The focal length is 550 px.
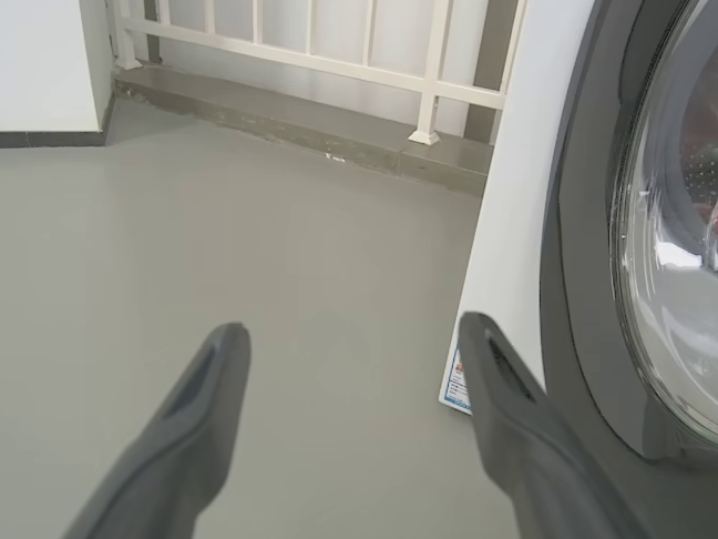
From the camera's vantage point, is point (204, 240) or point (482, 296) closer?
point (482, 296)

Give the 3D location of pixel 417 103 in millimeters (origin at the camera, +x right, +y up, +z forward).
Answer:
(149, 429, 1387)

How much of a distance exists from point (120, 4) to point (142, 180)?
2.104ft

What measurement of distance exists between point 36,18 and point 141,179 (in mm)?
475

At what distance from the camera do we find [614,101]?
44.9 cm

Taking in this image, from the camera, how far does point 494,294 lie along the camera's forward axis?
2.004 feet

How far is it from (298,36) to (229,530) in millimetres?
1173

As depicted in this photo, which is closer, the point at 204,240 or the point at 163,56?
the point at 204,240

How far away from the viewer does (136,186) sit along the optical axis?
1.182 metres

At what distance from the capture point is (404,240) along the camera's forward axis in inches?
43.44

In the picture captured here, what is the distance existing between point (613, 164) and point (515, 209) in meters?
0.113

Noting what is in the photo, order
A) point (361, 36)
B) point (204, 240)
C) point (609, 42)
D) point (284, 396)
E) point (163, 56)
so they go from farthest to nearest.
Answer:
point (163, 56)
point (361, 36)
point (204, 240)
point (284, 396)
point (609, 42)

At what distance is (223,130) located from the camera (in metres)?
1.519

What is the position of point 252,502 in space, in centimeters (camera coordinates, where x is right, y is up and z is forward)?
(-11.3, -24.5, 59.1)

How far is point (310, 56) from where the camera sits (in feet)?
4.444

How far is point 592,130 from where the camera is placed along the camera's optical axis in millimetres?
462

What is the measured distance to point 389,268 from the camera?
1.005m

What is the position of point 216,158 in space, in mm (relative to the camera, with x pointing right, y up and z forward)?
(-354, 277, 1346)

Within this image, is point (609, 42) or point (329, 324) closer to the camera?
point (609, 42)

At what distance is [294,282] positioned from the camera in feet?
3.093

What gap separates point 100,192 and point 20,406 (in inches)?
23.44

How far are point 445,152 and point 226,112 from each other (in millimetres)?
614

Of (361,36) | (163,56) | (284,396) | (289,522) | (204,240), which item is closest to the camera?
(289,522)
